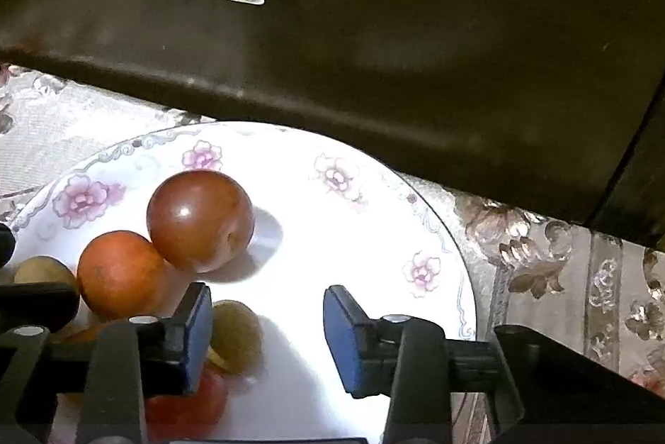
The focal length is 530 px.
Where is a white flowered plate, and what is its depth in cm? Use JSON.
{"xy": [337, 218], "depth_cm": 22.1}
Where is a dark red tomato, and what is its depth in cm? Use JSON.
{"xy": [200, 215], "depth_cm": 19.0}
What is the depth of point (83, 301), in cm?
18.4
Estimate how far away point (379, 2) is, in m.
0.214
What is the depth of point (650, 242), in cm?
22.5
